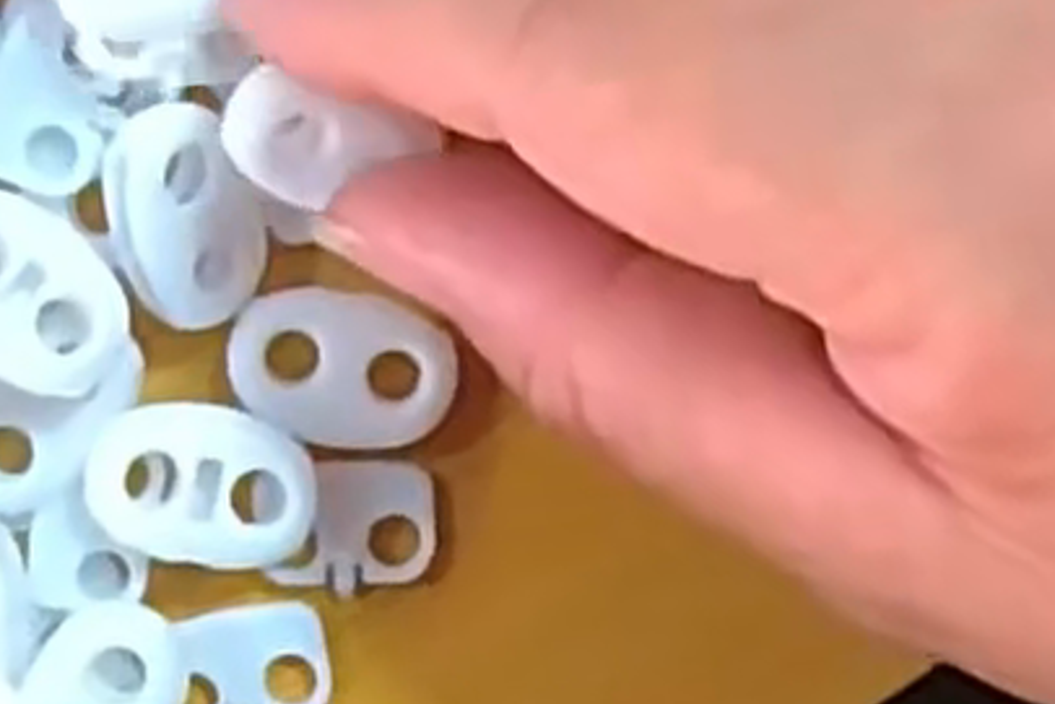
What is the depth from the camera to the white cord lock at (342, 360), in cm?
18.1
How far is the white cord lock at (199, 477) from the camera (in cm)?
18.0
